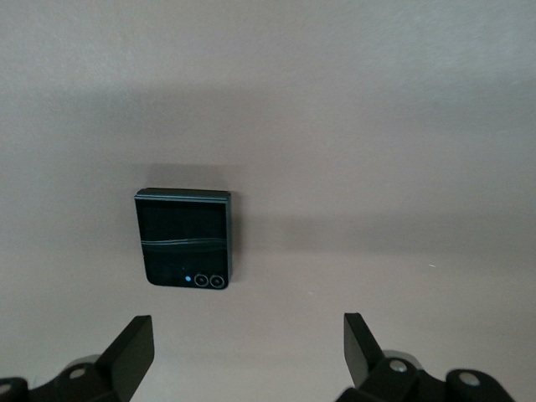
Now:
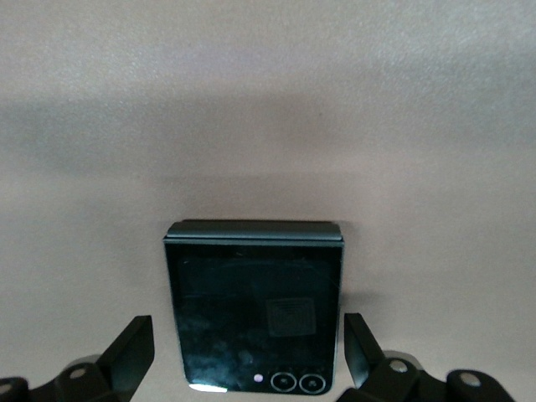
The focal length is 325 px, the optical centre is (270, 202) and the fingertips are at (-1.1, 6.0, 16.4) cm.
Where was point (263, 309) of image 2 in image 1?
[188, 237]
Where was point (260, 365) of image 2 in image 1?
[188, 270]
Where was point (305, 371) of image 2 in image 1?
[213, 274]
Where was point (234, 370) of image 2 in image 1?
[174, 273]
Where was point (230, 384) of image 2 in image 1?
[172, 282]
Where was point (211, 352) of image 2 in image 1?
[161, 262]
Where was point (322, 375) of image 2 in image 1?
[222, 276]
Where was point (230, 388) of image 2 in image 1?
[172, 284]
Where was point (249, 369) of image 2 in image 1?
[182, 273]
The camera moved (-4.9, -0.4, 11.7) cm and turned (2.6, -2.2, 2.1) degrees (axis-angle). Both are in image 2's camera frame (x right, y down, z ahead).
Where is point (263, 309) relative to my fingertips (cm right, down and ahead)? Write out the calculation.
In image 1: (188, 237)
Lens distortion: small
Corrected for the turn = (188, 237) rotated by (-2.6, 2.2, -2.1) degrees = (202, 254)
Shift in x = 202 - 263 = -61 px
Pixels from centre = 202 - 270 = -68 px
Depth = (focal length × move right - pixels from centre × move ahead) / shift = (325 × (-4.9) - (-68) × 11.7) / (-61) = (-1592.5 - (-795.6)) / (-61) = -796.9 / (-61) = 13.1 cm
Right of the camera = (x - centre x) × depth / focal length = (263 - 270) × 13.1 / 325 = -0.3 cm
Down from the camera = (y - centre y) × depth / focal length = (309 - 202) × 13.1 / 325 = 4.3 cm
From the fingertips = (right, down, depth) - fingertips = (-0.3, 4.3, 13.1) - (-1.1, 6.0, 16.4) = (0.8, -1.7, -3.3) cm
Is that point where the fingertips would close? no
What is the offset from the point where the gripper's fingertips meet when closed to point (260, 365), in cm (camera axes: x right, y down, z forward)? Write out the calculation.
In image 1: (188, 270)
Lens distortion: small
Corrected for the turn = (188, 270) rotated by (-2.6, 2.2, -2.1) degrees = (203, 288)
Shift in y = 288 - 365 = -77 px
Pixels from centre = 288 - 202 = 86 px
Depth = (focal length × move down - pixels from centre × move ahead) / shift = (325 × (-0.4) - 86 × 11.7) / (-77) = (-130 - 1006.2) / (-77) = -1136.2 / (-77) = 14.8 cm
Right of the camera = (x - centre x) × depth / focal length = (260 - 270) × 14.8 / 325 = -0.5 cm
Down from the camera = (y - centre y) × depth / focal length = (365 - 202) × 14.8 / 325 = 7.4 cm
From the fingertips = (right, down, depth) - fingertips = (-0.5, 7.4, 14.8) - (-1.1, 6.0, 16.4) = (0.6, 1.4, -1.6) cm
Is that point where the fingertips would close? maybe
